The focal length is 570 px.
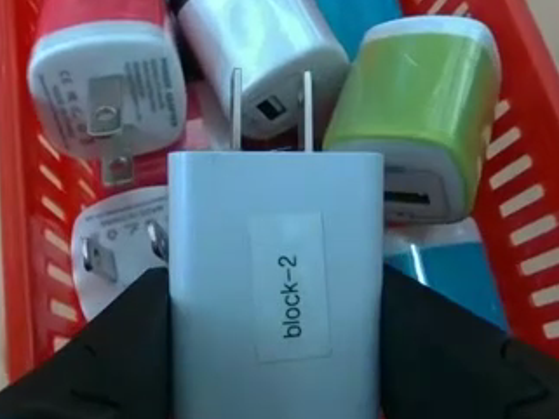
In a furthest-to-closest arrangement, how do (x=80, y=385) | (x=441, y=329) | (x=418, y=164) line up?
(x=418, y=164)
(x=441, y=329)
(x=80, y=385)

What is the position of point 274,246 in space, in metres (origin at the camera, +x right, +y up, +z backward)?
(-0.001, -0.006, -0.087)

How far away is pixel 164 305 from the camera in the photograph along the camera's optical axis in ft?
0.29

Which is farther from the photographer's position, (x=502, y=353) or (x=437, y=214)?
(x=437, y=214)

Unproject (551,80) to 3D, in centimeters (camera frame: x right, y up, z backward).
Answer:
(5.4, 2.6, -11.8)

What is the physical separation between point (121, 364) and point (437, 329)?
4.4 centimetres

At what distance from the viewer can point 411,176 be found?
0.11 m

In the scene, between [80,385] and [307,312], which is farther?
[307,312]

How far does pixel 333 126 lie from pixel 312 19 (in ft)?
0.07

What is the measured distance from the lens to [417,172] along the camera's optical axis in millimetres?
106

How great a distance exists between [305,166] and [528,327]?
74 mm

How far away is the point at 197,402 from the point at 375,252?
3.6 centimetres

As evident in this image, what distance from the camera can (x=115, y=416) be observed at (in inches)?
2.49

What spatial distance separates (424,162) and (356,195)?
0.02 meters

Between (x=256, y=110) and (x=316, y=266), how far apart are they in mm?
38

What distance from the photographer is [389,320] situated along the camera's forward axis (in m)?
0.10

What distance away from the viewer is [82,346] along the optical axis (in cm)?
7.1

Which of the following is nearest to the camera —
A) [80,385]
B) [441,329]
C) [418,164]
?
[80,385]

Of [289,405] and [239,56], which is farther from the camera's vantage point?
[239,56]

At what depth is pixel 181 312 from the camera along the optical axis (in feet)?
0.28

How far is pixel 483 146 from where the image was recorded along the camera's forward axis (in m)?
0.11

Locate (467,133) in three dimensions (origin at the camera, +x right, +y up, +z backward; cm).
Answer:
(3.4, 1.4, -10.5)

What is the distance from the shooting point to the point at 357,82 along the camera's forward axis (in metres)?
0.11
